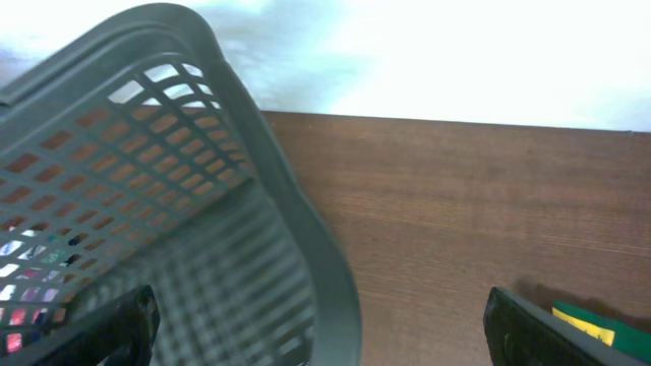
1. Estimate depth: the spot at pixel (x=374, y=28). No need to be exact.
Close to 0.33 metres.
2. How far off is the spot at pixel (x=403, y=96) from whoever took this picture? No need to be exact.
Around 0.43 metres.
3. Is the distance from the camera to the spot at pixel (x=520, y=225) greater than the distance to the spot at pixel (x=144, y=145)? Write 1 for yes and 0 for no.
1
